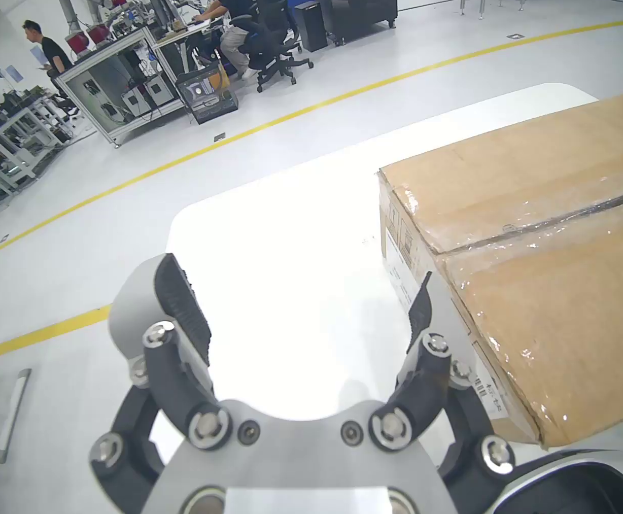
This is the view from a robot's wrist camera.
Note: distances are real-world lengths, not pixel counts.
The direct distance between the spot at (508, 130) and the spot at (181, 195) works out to 77.6 in.
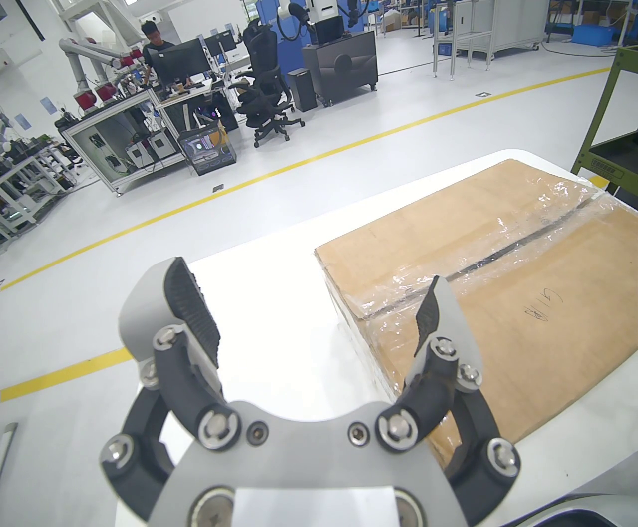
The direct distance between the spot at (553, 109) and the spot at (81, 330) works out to 162.0 in.
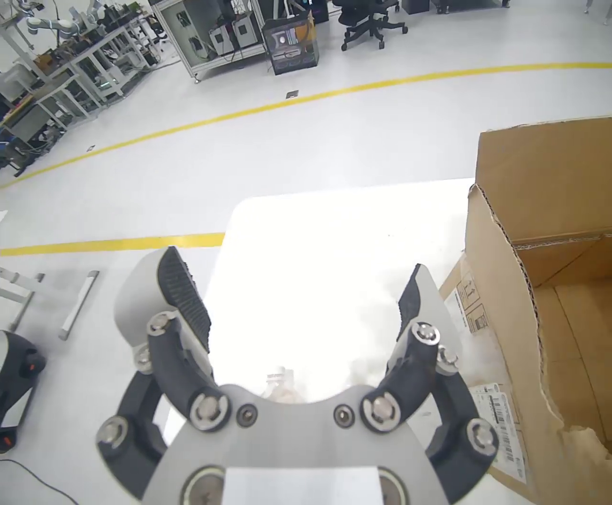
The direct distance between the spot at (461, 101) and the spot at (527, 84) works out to 20.7 in.
